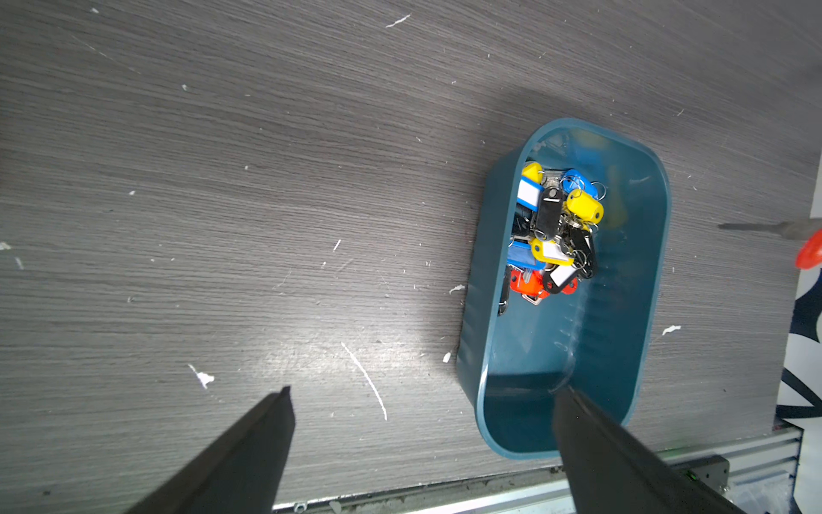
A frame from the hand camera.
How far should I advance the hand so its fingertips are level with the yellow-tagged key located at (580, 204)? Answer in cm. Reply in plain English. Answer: Along the gripper's pointing direction, the yellow-tagged key located at (580, 204) lies ahead of the fingertips by 21.2 centimeters.
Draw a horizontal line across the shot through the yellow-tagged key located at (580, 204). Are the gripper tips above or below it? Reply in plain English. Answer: The gripper tips appear below the yellow-tagged key located at (580, 204) in the shot.
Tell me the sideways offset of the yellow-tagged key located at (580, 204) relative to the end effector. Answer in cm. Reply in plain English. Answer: Taken left-right from the claw, the yellow-tagged key located at (580, 204) is located 16.4 centimeters right.
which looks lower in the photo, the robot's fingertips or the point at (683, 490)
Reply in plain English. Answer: The point at (683, 490) is lower in the photo.
